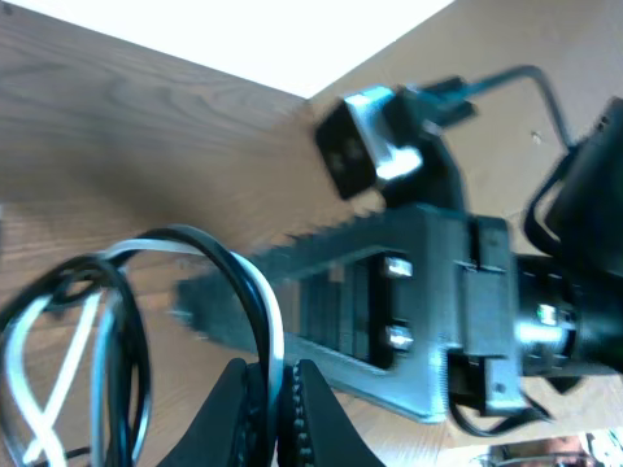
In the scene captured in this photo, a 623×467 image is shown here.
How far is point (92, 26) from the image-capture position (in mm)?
482

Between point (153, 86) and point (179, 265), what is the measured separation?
0.825 ft

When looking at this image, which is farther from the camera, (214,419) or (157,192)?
(157,192)

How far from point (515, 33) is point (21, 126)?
787 mm

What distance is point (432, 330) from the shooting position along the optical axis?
12.7 cm

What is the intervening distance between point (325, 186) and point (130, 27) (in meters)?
0.466

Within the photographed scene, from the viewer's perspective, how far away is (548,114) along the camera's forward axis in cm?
76.4

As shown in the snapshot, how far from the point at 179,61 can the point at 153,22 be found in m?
0.087

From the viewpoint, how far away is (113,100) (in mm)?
473

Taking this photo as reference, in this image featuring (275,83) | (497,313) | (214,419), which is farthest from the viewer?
(275,83)

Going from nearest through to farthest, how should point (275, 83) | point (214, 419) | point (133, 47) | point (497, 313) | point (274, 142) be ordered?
1. point (214, 419)
2. point (497, 313)
3. point (133, 47)
4. point (274, 142)
5. point (275, 83)

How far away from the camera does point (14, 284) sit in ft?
1.024

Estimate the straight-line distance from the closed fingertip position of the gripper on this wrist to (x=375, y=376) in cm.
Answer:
4.3

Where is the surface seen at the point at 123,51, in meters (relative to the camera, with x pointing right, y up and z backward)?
(-0.241, 0.234, -0.519)

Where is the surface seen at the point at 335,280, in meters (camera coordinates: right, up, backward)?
(0.007, -0.016, -0.140)

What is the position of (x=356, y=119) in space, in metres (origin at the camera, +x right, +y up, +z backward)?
(0.018, 0.047, -0.177)

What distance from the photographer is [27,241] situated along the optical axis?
0.333m

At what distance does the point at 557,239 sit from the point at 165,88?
0.519 m

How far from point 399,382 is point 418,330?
16mm

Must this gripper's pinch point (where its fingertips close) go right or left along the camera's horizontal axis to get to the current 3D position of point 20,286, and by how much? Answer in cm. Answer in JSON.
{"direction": "left", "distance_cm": 22.3}

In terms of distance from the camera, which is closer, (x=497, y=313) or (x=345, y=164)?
(x=497, y=313)

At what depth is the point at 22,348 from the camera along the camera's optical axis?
301 millimetres

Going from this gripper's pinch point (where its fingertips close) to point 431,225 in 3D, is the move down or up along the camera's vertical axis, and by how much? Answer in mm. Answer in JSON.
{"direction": "up", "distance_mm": 36}

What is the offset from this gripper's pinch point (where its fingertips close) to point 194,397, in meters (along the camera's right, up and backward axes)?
(-0.109, -0.132, -0.320)

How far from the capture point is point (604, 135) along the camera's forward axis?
0.177 metres

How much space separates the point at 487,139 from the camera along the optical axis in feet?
2.666

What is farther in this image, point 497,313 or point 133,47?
point 133,47
